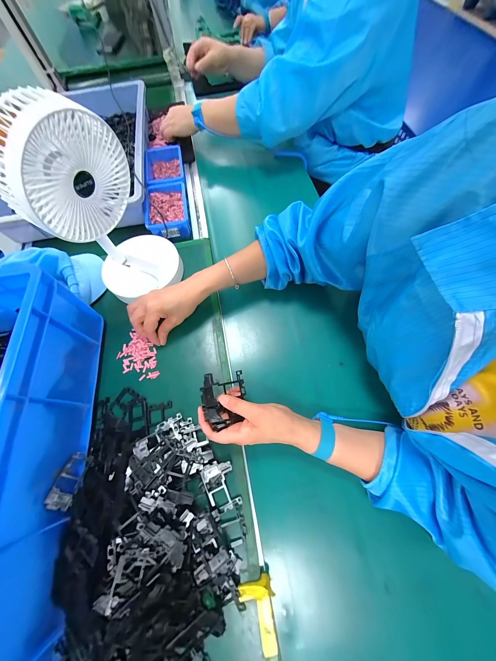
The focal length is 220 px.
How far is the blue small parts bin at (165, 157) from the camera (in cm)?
59.5
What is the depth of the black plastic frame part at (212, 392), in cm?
32.6
